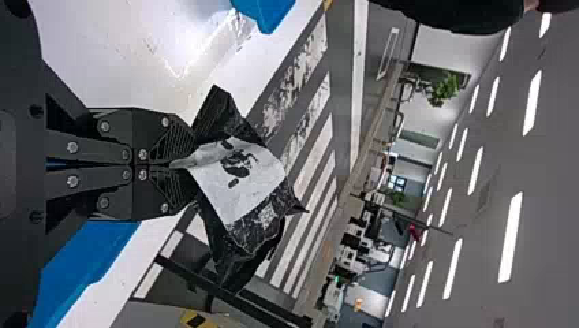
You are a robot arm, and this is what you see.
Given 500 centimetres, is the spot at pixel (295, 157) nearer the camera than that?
Yes.
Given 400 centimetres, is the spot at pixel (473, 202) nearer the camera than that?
No.
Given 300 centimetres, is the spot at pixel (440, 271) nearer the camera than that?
No.
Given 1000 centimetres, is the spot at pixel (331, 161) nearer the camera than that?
Yes.
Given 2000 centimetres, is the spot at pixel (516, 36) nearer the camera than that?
Yes.
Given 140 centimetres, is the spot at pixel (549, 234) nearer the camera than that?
No.
